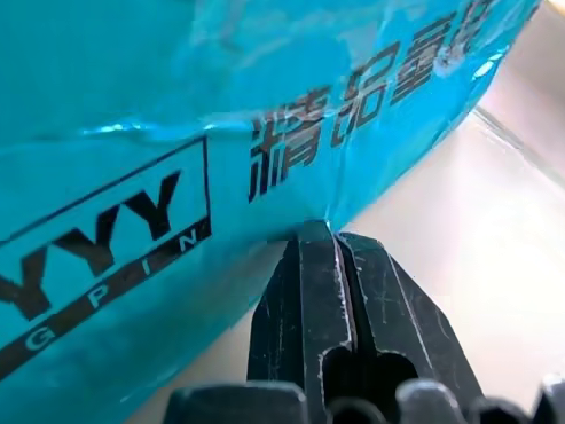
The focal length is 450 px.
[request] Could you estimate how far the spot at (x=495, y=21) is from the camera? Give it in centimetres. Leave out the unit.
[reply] 11.6
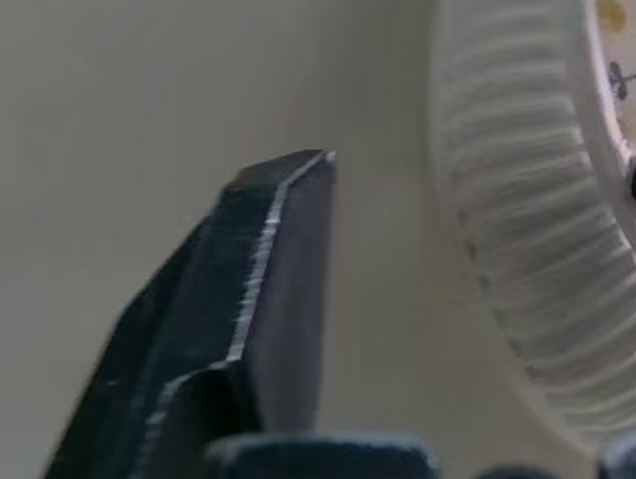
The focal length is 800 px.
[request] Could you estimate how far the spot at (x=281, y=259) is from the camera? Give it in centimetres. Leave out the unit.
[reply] 7.4
